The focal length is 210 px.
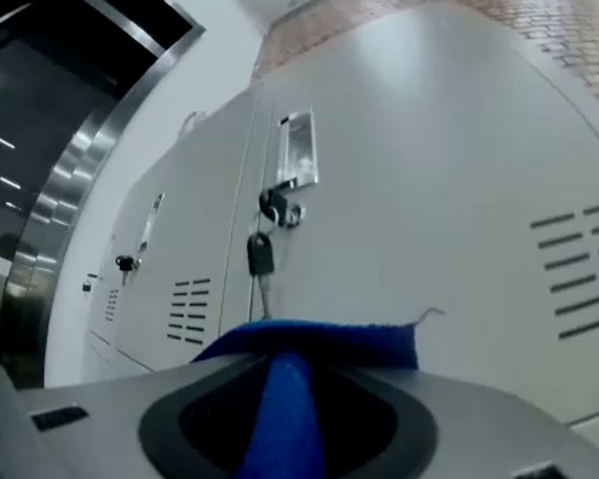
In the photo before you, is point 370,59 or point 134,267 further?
point 134,267

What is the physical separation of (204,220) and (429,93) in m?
0.24

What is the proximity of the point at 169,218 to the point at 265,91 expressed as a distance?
0.758 feet

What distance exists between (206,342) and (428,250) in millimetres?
171

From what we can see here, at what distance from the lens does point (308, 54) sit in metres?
0.26

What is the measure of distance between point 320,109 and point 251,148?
86 millimetres

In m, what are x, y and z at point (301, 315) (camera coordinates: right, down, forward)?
(0.001, 0.046, 0.125)

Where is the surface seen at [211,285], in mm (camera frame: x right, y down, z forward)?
(-76, 40, 176)

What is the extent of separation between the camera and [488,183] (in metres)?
0.10

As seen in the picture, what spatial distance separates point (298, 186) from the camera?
167 mm

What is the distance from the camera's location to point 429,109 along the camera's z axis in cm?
13.1

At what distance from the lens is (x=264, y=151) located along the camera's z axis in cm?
21.2

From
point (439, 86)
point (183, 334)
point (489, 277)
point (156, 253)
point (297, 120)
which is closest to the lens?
point (489, 277)

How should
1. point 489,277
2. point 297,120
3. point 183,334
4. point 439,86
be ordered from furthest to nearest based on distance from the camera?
1. point 297,120
2. point 183,334
3. point 439,86
4. point 489,277

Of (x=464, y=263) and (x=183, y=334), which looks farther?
(x=183, y=334)

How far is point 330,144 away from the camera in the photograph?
0.17 meters

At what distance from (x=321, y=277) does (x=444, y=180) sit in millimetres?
93

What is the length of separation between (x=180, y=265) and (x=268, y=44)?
2596mm

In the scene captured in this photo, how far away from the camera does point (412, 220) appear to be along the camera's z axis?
0.11m

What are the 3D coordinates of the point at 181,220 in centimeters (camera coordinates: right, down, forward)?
(-15.1, -2.5, 25.5)

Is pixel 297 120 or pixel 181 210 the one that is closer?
pixel 297 120

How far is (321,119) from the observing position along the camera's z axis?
186mm

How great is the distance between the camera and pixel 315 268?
132 millimetres
